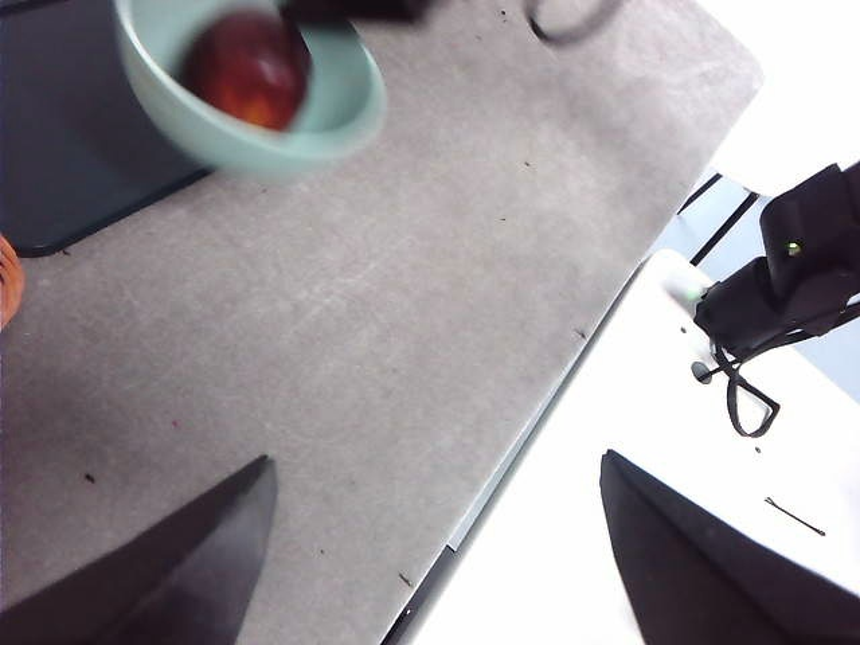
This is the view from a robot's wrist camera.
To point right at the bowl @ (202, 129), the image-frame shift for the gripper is up.
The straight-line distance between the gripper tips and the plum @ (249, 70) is 23.6 cm.
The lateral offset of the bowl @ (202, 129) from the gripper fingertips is 10.6 cm to the left.
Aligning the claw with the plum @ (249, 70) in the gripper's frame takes 9.0 cm to the left and 8.1 cm up.
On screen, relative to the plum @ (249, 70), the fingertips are lower.
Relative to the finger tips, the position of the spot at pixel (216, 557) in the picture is lower.
